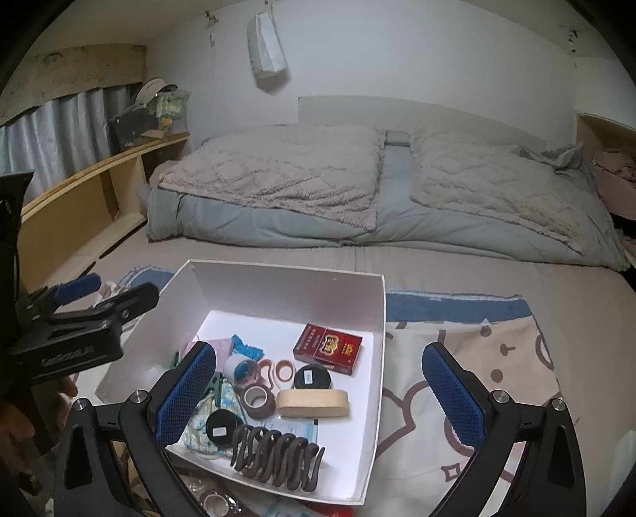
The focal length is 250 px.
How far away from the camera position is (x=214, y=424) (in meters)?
0.235

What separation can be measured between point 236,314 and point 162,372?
0.178 meters

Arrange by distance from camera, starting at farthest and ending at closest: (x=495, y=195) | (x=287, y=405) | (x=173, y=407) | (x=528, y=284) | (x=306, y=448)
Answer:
1. (x=495, y=195)
2. (x=528, y=284)
3. (x=287, y=405)
4. (x=306, y=448)
5. (x=173, y=407)

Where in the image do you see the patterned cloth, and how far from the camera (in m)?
(477, 358), 0.314 m

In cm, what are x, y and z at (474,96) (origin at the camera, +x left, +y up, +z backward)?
(-63.1, 72.1, -65.0)

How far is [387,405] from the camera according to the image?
274 mm

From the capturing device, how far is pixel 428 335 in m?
0.345

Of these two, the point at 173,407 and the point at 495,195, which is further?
the point at 495,195

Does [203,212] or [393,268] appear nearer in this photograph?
[393,268]

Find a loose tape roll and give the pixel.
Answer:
(217, 503)

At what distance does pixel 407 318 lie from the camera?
1.295ft

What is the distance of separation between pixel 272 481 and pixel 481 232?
27.65 inches

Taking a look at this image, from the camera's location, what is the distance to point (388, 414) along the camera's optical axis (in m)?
0.264

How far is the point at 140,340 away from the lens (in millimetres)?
258

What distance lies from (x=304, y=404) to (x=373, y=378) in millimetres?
95

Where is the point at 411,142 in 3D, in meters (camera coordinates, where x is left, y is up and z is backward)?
(-0.332, 0.476, -0.752)

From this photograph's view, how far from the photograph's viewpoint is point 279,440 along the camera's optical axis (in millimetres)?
199

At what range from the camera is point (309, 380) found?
0.980ft

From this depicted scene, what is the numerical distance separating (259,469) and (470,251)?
0.671 metres
